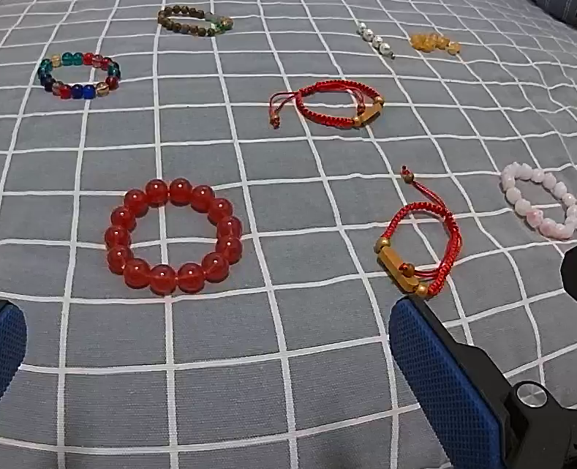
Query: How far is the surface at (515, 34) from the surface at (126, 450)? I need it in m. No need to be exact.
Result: Approx. 0.57 metres.
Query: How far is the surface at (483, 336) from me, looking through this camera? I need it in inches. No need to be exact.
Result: Approx. 9 inches.
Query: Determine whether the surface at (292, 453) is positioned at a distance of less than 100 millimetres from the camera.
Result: Nope.
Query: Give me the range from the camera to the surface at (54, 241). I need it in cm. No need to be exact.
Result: Approx. 21 centimetres.
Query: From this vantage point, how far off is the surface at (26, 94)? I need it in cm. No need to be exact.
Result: Approx. 28 centimetres.
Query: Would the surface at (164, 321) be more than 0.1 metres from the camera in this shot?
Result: Yep.
